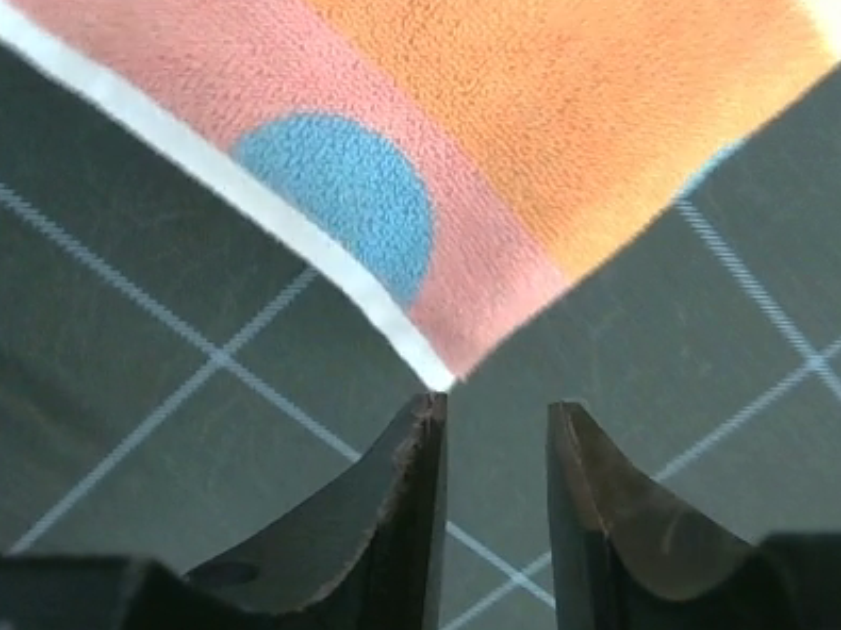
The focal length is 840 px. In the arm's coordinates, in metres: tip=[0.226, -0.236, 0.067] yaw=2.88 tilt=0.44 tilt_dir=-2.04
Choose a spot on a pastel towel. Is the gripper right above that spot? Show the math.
Pastel towel: pixel (450, 32)
Going straight down, the gripper lands at: (484, 343)
Gap right in the picture ≈ -0.005 m
Gap up in the picture ≈ 0.062 m
Picture right, in the arm's axes = (cos(yaw), sin(yaw)) = (cos(2.88), sin(2.88)) = (-0.966, 0.259)
Picture up, in the arm's axes = (-sin(yaw), cos(yaw)) = (-0.259, -0.966)
Move = gap right × picture right + gap up × picture up = -0.005 × (-0.966, 0.259) + 0.062 × (-0.259, -0.966) = (-0.011, -0.061) m
Goal = tip + move = (0.226, -0.236) + (-0.011, -0.061) = (0.215, -0.297) m
Distance to move = √((-0.011)² + (-0.061)²) = 0.062 m
Lined up (within 0.02 m)? 0.062 ≥ 0.02, so no
